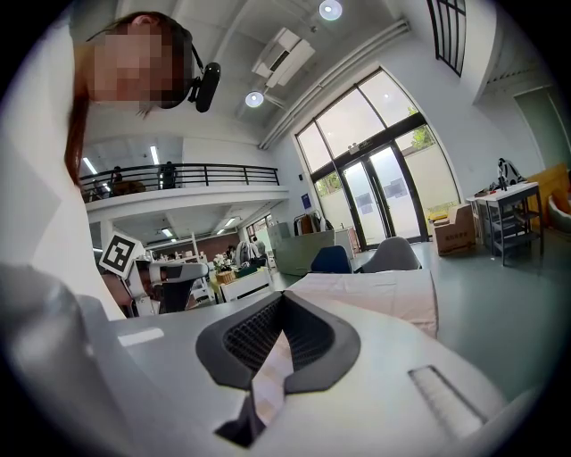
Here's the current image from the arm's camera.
How far is the spot at pixel <254, 171> located from the spot at pixel <267, 103>?
(A) 10.28 m (B) 2.69 m (C) 4.21 m (D) 6.58 m
-> B
How far is the spot at pixel <258, 145> located from the spot at pixel <295, 214>?
(A) 1.50 m (B) 3.23 m
-> B
How far is the spot at pixel <188, 137> located from the spot at pixel <169, 153>?
(A) 1.33 m (B) 11.08 m (C) 5.46 m (D) 2.69 m
-> A
What's the distance to the spot at pixel <295, 214> from the camera position?
(A) 9.61 m (B) 4.78 m
-> B
Find the distance between the spot at pixel <254, 171> and the camera.
(A) 4.39 m (B) 2.61 m
-> A
What's the distance from my viewpoint to the spot at pixel <267, 103>?
(A) 7.66 m (B) 3.95 m (C) 2.04 m
-> B
2 m: is the spot at pixel <233, 203> farther than that from the camera?
(A) No (B) Yes
-> B
How far away from the viewer does the spot at pixel <169, 153> sit?
(A) 3.85 m (B) 1.00 m (C) 0.51 m (D) 1.96 m
-> A
